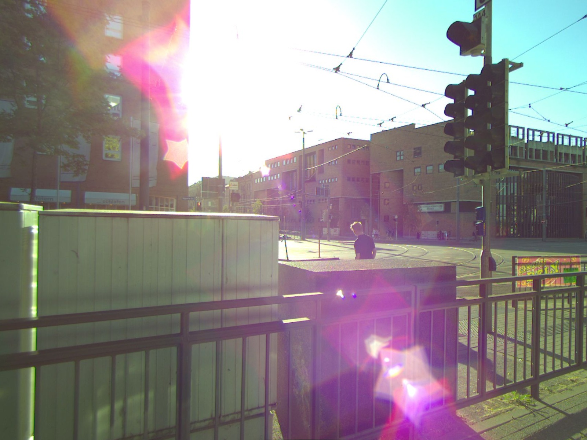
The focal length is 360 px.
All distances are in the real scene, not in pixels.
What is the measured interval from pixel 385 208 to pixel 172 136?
53.8 m

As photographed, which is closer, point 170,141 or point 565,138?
point 170,141

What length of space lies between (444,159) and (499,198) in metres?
68.5

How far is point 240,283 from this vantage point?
9.86m

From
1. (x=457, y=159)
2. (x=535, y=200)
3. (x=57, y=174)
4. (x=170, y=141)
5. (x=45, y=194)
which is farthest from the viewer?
(x=535, y=200)

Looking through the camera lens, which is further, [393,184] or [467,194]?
[393,184]

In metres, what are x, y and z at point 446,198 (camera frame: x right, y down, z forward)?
(27.04, -3.67, 62.70)

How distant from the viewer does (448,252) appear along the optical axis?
21.1 m

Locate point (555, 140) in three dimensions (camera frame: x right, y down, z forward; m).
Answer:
(51.81, -15.05, 69.53)

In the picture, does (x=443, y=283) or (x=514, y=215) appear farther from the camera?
(x=514, y=215)

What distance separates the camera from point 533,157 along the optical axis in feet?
221

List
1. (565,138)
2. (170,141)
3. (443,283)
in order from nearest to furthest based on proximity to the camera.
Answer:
1. (443,283)
2. (170,141)
3. (565,138)

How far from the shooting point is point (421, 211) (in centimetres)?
6671

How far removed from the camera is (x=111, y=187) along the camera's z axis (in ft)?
84.5

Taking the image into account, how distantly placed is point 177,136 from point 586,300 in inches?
1041

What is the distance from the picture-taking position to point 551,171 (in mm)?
64582

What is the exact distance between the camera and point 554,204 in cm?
6448

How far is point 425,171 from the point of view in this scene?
217 feet

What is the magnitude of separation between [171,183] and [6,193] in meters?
9.75

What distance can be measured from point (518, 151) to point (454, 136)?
247 feet

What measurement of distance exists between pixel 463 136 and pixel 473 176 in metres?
0.58

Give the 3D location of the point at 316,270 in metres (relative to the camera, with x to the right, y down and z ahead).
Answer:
(0.80, 1.68, 12.48)

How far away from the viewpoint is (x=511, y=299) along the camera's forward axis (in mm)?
7644
